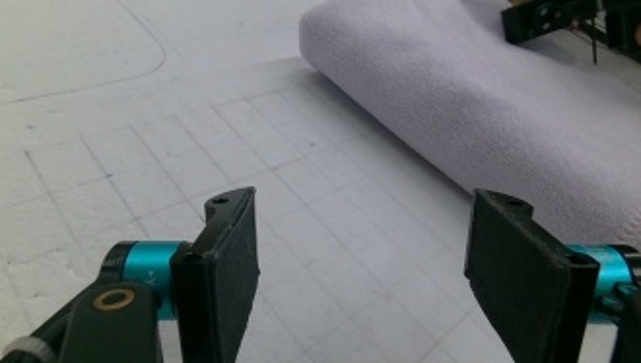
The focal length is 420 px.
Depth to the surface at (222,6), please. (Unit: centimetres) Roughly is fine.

29 cm

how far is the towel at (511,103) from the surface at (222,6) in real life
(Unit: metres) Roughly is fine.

0.20 m

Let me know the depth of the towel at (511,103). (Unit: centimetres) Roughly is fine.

20 cm

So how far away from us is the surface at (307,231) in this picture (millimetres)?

162 mm

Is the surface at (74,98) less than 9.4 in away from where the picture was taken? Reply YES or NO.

YES

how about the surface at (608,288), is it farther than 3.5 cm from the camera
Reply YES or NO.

YES

